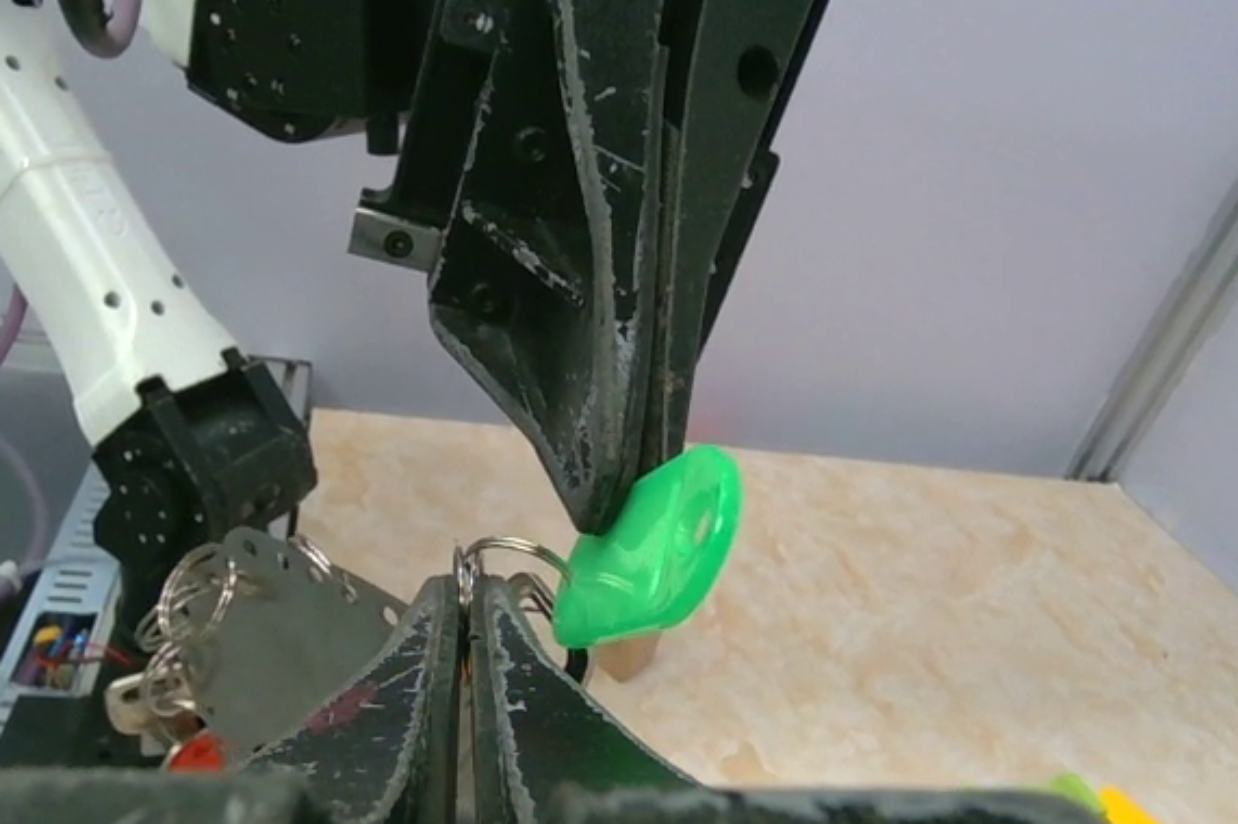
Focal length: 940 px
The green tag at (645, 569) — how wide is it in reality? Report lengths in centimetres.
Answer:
Approx. 1.6 centimetres.
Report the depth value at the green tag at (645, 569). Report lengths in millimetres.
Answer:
Approx. 120 millimetres.
